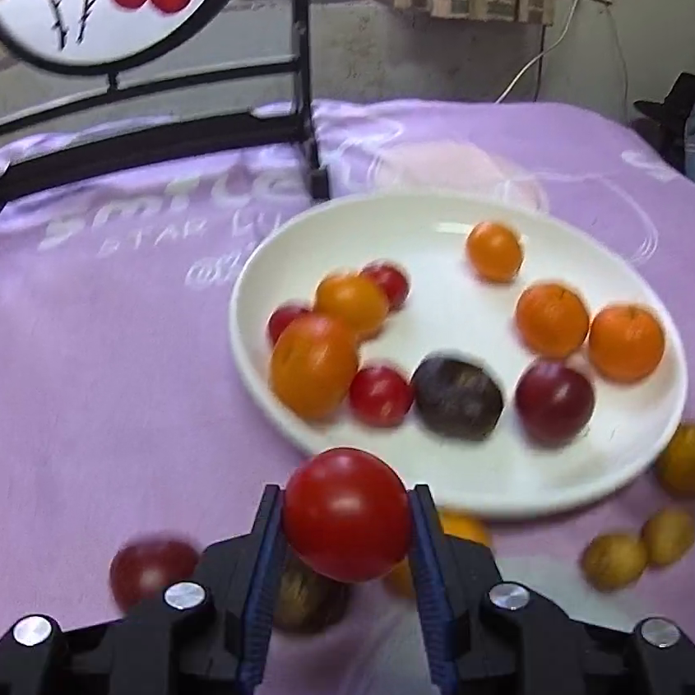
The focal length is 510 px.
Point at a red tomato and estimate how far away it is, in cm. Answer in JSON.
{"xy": [345, 502], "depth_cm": 10.2}
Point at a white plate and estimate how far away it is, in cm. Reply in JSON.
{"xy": [500, 475], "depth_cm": 21.9}
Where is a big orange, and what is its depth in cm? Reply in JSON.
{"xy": [628, 342], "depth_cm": 23.8}
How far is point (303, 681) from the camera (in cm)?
16.6
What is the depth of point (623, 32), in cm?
92.5
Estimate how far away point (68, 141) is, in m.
0.49
